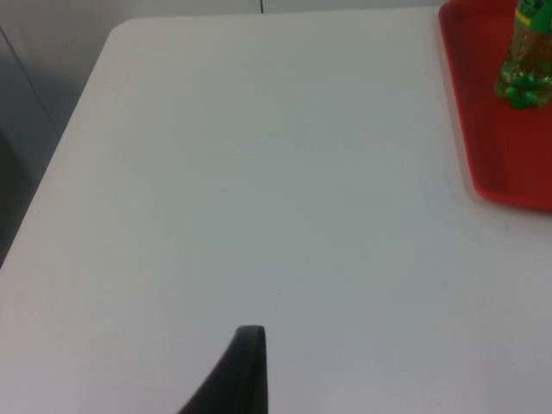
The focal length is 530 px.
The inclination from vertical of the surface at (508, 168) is 90 deg.
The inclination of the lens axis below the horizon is 49 deg.
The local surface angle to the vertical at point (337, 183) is 90 deg.
